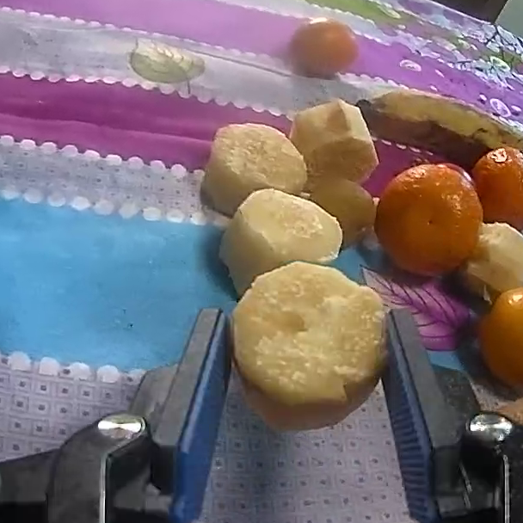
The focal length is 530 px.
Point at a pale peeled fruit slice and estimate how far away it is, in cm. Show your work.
Pixel: (307, 330)
Edges: (306, 429), (309, 263)
Apparent size = sqrt((309 - 306)^2 + (429 - 263)^2) = 166 px
Actual size ≈ 3.7 cm
Depth = focal length * actual size / apparent size = 530 * 3.7 / 166 = 11.8 cm
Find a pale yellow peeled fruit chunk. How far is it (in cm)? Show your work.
Pixel: (250, 156)
Edges: (204, 178), (295, 149)
Apparent size = sqrt((295 - 204)^2 + (178 - 149)^2) = 96 px
Actual size ≈ 3.7 cm
Depth = focal length * actual size / apparent size = 530 * 3.7 / 96 = 20.4 cm
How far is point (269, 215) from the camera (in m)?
0.167
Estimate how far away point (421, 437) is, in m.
0.077
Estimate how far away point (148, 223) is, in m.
0.182
